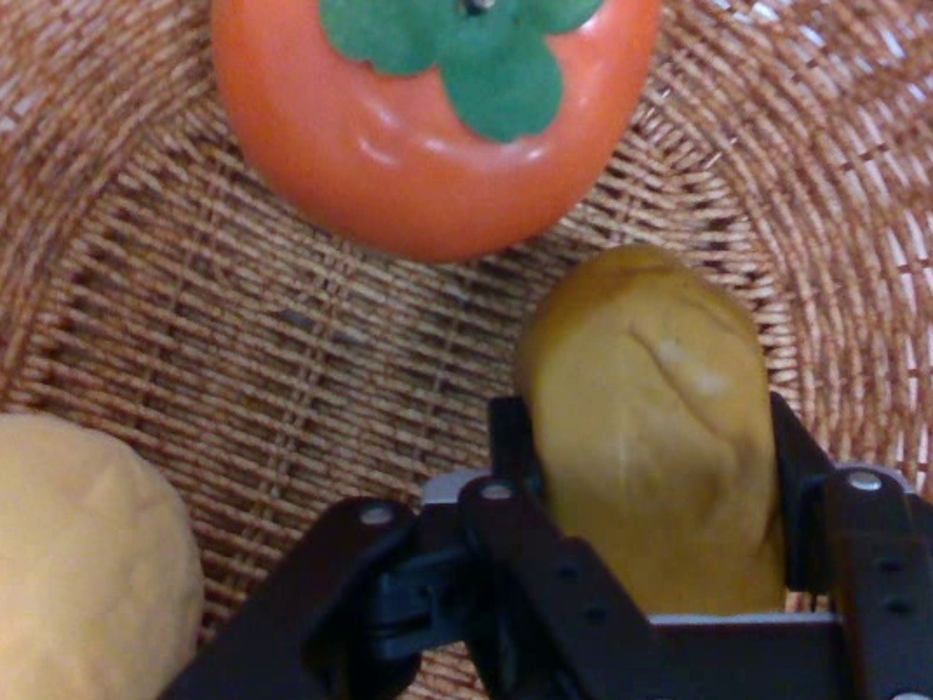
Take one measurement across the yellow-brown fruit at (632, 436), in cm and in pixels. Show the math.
Actual size ≈ 3.8 cm
Endpoints: (534, 446), (772, 422)
Size in the image = √((772 − 534)² + (446 − 422)²) = 239 px
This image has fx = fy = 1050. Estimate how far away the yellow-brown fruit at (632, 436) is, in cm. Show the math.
Distance = focal length × actual size ÷ size in the image = 1050 × 3.8 ÷ 239 = 16.7 cm
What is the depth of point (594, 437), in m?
0.170
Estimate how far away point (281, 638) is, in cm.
11.6
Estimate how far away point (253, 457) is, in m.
0.240
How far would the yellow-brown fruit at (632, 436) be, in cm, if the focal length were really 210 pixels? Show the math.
Distance = focal length × actual size ÷ size in the image = 210 × 3.8 ÷ 239 = 3.3 cm
